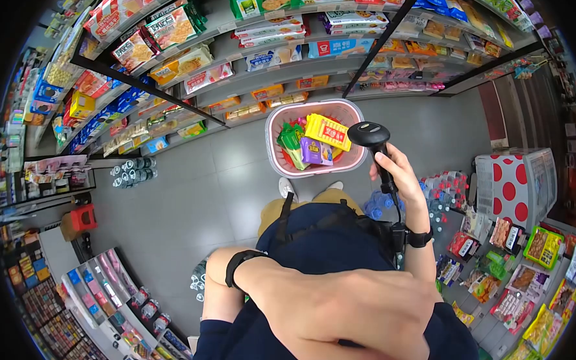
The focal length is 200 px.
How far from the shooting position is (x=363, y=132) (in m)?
0.375

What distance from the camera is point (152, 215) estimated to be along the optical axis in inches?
74.32

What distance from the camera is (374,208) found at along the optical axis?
1359mm

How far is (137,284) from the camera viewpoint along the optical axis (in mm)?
1547

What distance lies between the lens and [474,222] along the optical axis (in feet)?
2.788

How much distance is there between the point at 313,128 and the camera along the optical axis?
806 millimetres

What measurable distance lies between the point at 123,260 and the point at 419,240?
8.388 feet

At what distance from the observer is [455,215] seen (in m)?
1.186

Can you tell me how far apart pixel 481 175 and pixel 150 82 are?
272.6cm

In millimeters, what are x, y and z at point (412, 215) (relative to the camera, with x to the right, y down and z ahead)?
(260, 74, 355)

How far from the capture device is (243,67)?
756 mm

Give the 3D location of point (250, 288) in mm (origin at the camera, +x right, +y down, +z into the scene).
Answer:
(-39, 108, 176)

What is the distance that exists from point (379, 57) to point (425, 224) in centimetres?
93.2

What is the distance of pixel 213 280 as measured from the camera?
30.9 cm

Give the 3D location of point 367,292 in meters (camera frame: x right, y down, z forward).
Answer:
(0.047, 0.066, 0.098)

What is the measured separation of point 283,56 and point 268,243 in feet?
2.302
